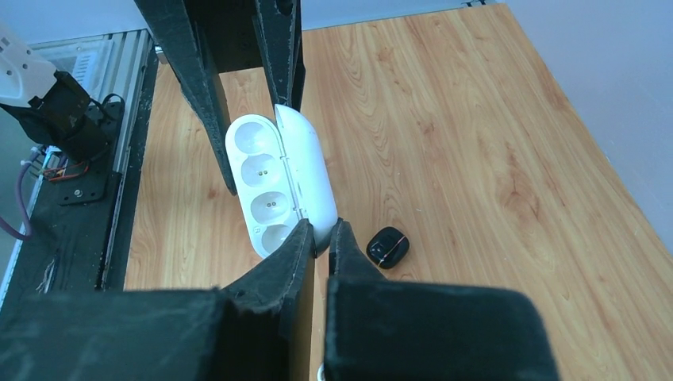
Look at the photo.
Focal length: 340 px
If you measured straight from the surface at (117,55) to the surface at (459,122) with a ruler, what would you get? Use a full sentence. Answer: Taking depth into account, the surface at (117,55) and the surface at (459,122) are 669 millimeters apart.
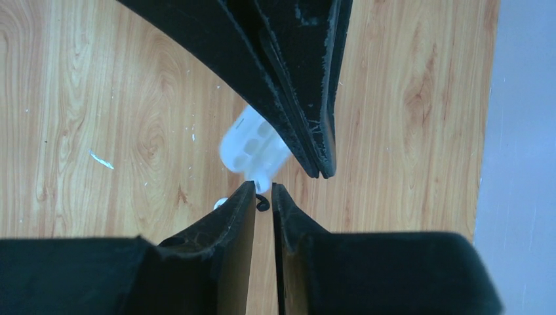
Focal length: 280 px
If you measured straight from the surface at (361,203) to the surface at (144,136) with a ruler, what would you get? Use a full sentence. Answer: Taking depth into account, the surface at (361,203) and the surface at (144,136) are 317 millimeters apart.
